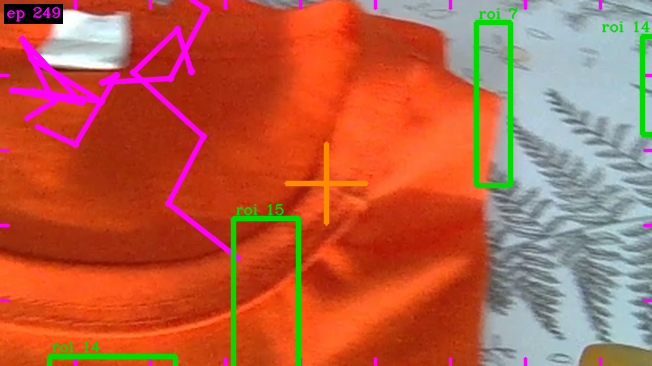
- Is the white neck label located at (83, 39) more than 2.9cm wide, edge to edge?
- nope
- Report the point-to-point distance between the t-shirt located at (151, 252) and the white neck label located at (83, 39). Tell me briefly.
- About 6.8cm, straight-line.
